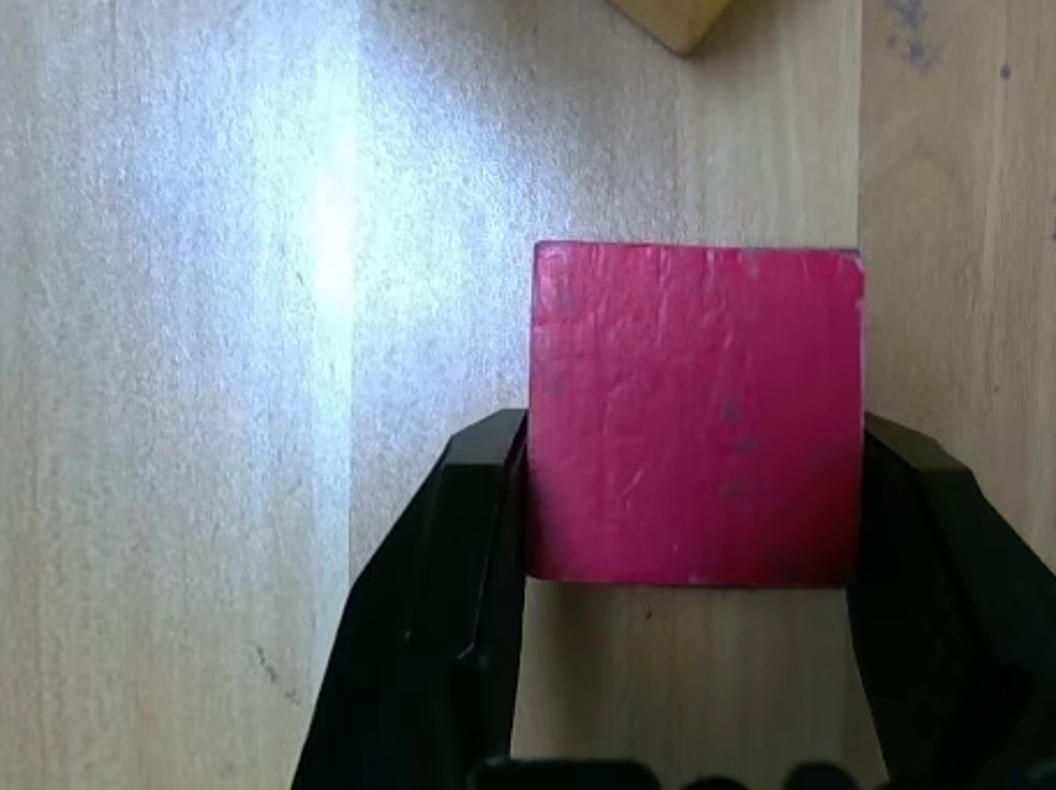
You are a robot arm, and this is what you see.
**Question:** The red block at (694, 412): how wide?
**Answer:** Approx. 4 cm.

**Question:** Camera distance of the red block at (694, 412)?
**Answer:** Approx. 11 cm.

